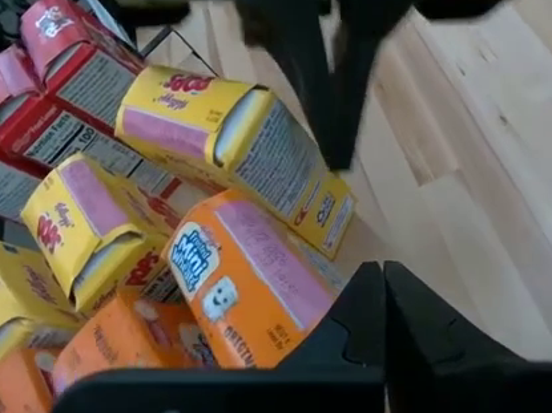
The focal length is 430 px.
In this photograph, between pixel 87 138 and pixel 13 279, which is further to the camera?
pixel 87 138

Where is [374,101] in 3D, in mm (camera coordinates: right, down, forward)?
(111, -117, 472)

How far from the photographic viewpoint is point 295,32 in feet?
0.530

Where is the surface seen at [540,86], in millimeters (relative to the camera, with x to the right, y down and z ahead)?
(259, -118, 389)

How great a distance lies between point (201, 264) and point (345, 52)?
0.101 metres

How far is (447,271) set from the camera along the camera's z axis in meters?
0.332

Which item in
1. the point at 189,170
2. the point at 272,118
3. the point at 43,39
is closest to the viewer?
the point at 272,118

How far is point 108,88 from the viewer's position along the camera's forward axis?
274 millimetres

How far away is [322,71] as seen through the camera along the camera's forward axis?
0.165 meters

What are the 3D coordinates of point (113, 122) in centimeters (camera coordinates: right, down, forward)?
(-10.2, -5.4, 29.2)

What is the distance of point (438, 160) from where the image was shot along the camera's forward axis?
1.328ft

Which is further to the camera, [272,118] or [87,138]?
[87,138]

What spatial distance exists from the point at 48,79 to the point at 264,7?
158 mm

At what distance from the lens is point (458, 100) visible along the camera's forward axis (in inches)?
16.74

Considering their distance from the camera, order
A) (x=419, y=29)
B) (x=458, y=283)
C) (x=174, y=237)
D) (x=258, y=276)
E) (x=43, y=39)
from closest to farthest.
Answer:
(x=258, y=276) → (x=174, y=237) → (x=43, y=39) → (x=458, y=283) → (x=419, y=29)

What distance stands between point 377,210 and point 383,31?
0.249m

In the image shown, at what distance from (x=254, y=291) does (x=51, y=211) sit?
0.378ft

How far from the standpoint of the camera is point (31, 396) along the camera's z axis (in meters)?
0.164

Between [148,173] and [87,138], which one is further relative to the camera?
[148,173]

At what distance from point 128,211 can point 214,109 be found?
0.058m

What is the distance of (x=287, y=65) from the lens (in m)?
0.170

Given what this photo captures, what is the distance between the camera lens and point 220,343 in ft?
0.430

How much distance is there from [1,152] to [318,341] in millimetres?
278
